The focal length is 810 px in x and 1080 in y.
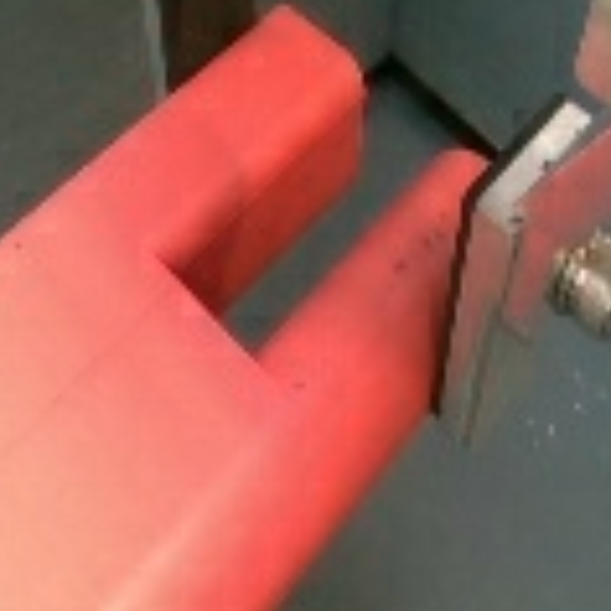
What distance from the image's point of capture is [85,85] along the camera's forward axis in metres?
0.271

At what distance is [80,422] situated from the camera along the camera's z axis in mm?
117

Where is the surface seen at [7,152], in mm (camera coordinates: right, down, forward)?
(-95, -36, 259)

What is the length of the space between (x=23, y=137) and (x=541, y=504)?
0.185 meters

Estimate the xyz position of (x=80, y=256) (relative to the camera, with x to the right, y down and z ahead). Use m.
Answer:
(-0.037, -0.006, 0.133)

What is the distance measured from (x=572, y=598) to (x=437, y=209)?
0.421ft

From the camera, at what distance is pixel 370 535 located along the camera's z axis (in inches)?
9.30

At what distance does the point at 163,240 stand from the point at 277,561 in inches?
1.81

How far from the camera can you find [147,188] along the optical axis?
14.2cm

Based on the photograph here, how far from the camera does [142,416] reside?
118 millimetres

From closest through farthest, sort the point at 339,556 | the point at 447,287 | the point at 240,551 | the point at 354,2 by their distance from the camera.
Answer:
the point at 240,551 → the point at 447,287 → the point at 339,556 → the point at 354,2

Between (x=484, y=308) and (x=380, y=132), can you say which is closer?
(x=484, y=308)

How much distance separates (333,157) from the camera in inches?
6.44

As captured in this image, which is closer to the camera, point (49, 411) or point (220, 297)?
point (49, 411)

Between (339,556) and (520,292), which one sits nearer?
(520,292)

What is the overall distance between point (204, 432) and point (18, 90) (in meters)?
0.175

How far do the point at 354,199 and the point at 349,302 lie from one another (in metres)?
0.180

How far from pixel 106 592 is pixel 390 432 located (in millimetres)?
50

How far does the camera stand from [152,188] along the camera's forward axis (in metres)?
0.142

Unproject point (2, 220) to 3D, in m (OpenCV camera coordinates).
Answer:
(-0.097, -0.020, 0.258)

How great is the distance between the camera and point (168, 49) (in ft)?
0.515

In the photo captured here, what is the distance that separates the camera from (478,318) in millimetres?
121

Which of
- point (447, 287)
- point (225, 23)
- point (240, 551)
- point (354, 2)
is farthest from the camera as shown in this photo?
point (354, 2)
